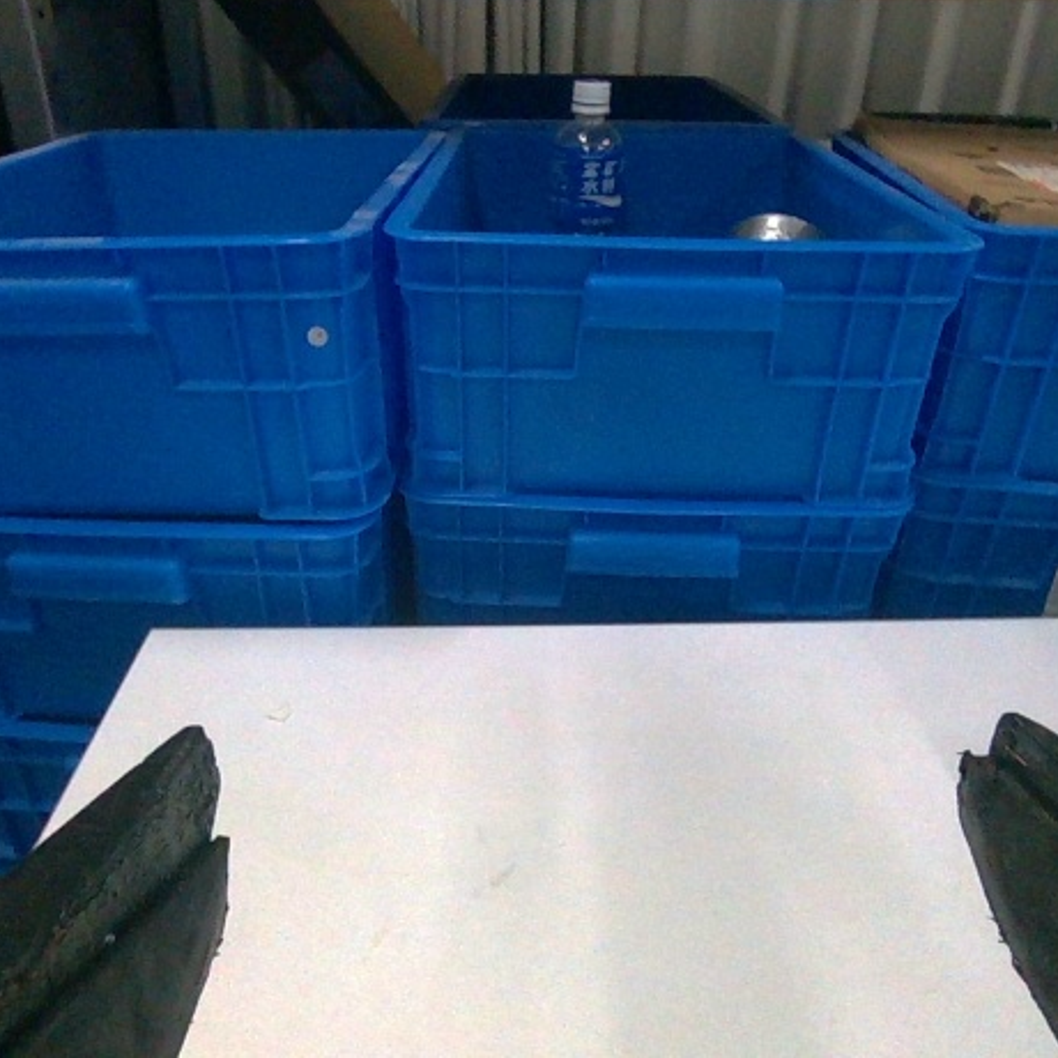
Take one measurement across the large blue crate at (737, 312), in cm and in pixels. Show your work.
True size ≈ 29.2 cm
Opposite edges: (408, 306), (944, 317)
Size in the image = √((944 − 408)² + (317 − 306)²) = 536 px
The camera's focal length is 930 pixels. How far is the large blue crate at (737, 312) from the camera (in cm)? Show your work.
Distance from the camera = focal length × true size / size in the image = 930 × 29.2 / 536 = 50.7 cm
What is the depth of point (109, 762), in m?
0.446
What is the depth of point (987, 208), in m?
0.546
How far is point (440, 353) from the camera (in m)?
0.519
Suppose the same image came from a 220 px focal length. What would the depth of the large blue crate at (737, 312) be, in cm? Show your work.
Distance from the camera = focal length × true size / size in the image = 220 × 29.2 / 536 = 12.0 cm
